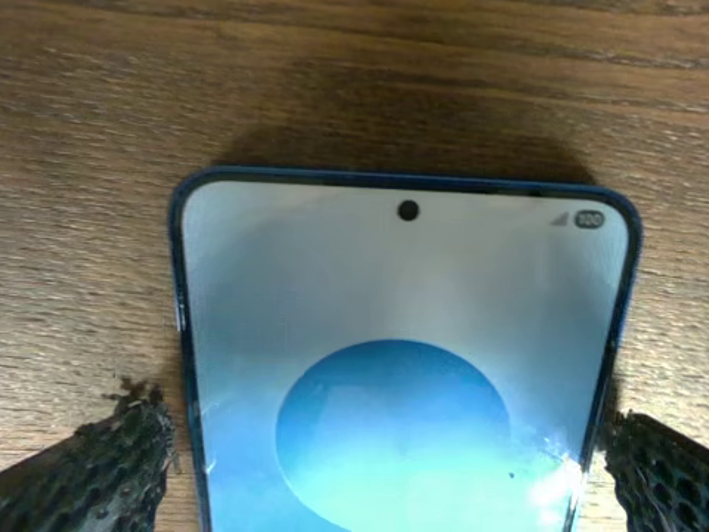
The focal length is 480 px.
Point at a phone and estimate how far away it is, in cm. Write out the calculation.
Pixel: (401, 302)
Endpoints: (182, 349), (615, 349)
Apparent span = 615 - 182 = 433 px
True span ~ 7.7 cm
Depth = focal length * true span / apparent span = 480 * 7.7 / 433 = 8.5 cm
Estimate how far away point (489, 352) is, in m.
0.085
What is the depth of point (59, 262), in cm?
8.8
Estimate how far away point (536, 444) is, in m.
0.091
